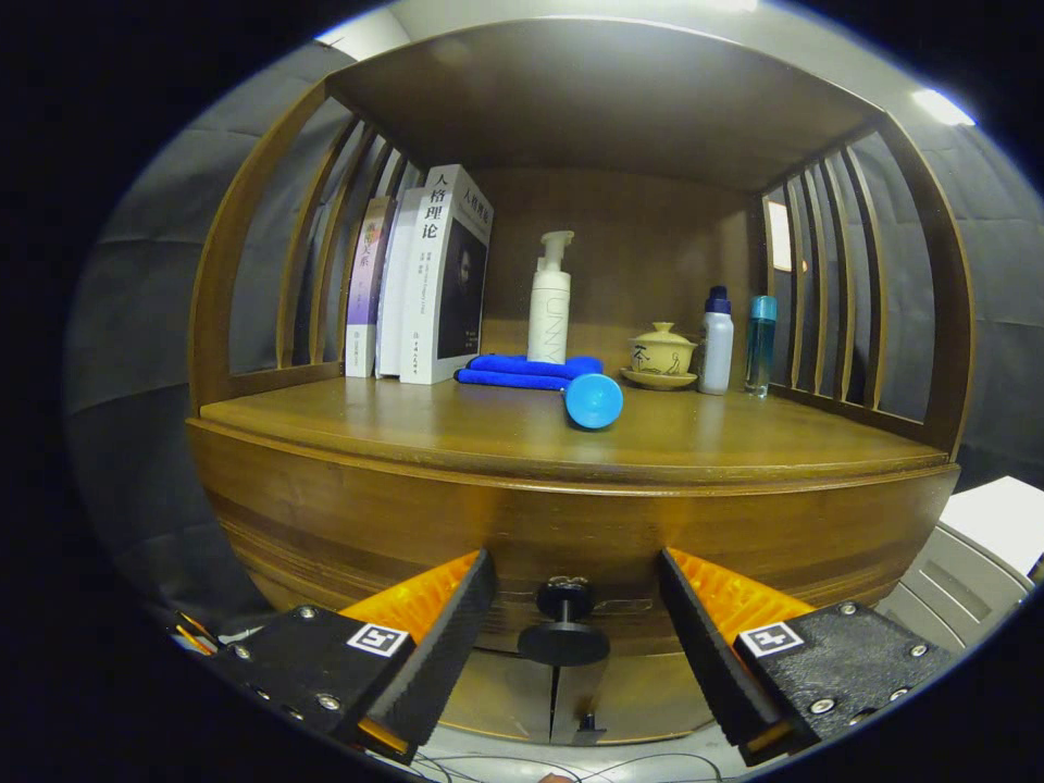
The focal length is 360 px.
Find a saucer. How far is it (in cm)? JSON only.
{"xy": [650, 378], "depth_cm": 37.8}
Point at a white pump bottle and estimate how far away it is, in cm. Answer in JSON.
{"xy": [549, 306], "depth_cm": 37.7}
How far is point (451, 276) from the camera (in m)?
0.333
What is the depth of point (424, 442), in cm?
15.2
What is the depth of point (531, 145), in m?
0.353
